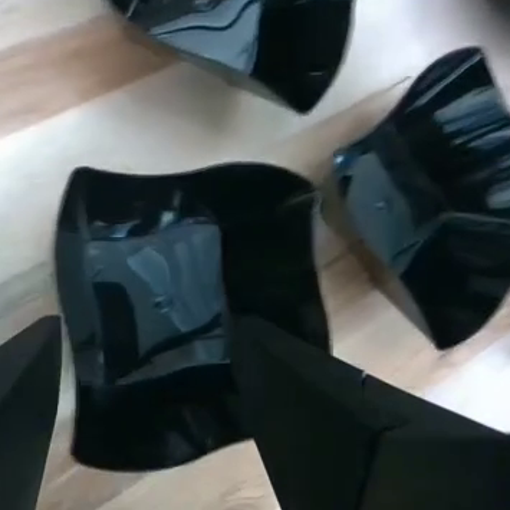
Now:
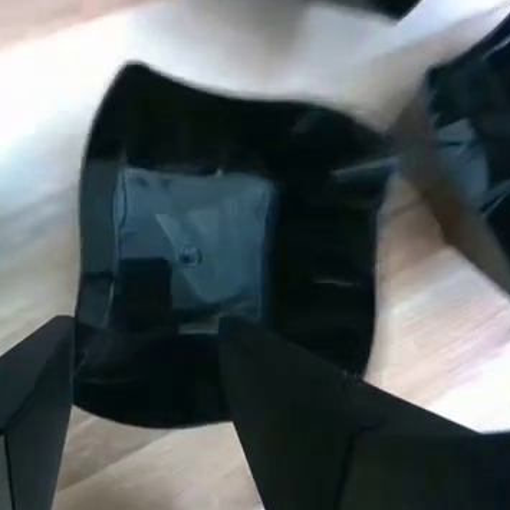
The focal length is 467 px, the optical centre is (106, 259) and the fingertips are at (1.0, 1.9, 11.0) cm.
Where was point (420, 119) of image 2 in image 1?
[337, 186]
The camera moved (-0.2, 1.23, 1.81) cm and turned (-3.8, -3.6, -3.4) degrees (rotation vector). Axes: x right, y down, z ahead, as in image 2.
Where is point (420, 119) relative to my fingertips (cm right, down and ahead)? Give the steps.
Match in image 1: (337, 186)
Lens distortion: small
With the camera's turn undone = (337, 186) rotated by (3.8, 3.6, 3.4) degrees = (383, 166)
Parallax in y = 166 - 119 = 47 px
Pixels from centre = 166 - 259 = -93 px
Depth = (focal length * move down - pixels from centre * move ahead) / parallax = (467 * 1.23 - (-93) * 1.81) / 47 = (574.41 - (-168.33)) / 47 = 742.74 / 47 = 15.8 cm
Right of the camera ≈ 10.8 cm
Down from the camera ≈ -4.8 cm
From the fingertips = (right, down, depth) - fingertips = (10.8, -4.8, 15.8) - (1.0, 1.9, 11.0) = (9.8, -6.7, 4.8) cm
Between the fingers? no
